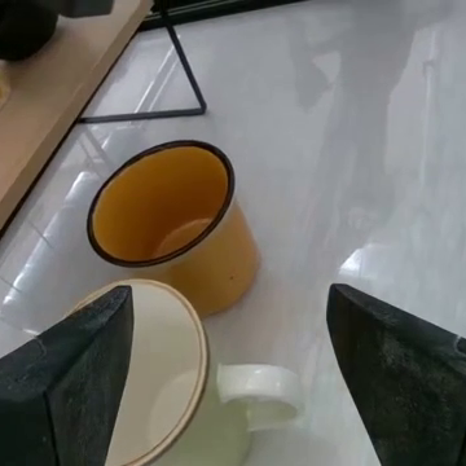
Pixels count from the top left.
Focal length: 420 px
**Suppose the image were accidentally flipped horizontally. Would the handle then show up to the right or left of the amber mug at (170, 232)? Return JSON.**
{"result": "left"}

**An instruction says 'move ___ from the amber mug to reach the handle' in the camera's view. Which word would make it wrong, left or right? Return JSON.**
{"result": "left"}

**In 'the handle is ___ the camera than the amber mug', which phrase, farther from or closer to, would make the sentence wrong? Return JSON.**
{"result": "farther from"}

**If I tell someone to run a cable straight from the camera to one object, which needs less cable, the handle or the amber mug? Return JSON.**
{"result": "the handle"}

